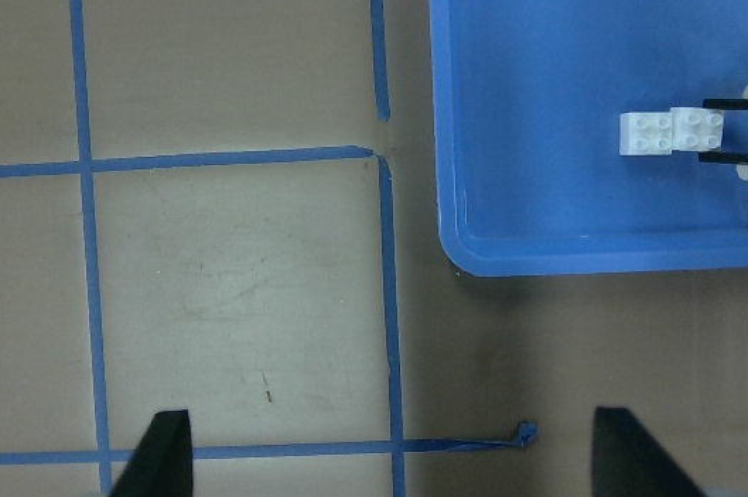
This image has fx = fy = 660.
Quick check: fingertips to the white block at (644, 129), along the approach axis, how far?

34.4 cm.

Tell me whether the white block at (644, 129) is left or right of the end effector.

Right.

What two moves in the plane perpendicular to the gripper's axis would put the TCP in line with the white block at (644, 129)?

21.0 cm right; 5.8 cm up.

